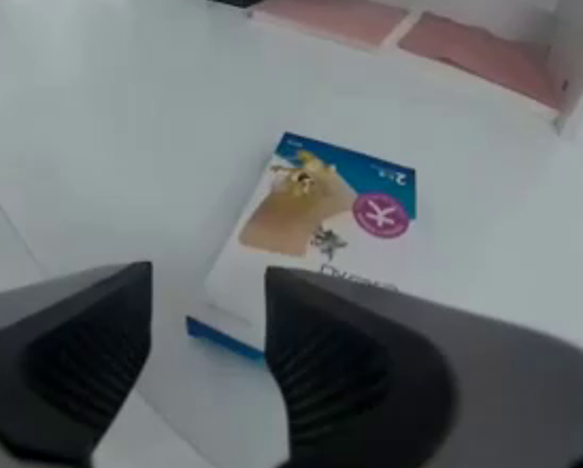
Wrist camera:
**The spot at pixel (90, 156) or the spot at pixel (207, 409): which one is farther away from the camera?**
the spot at pixel (90, 156)

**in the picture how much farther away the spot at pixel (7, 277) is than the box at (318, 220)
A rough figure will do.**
It's 78 mm deeper.

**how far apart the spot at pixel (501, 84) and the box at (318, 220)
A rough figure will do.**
It comes to 299 mm.

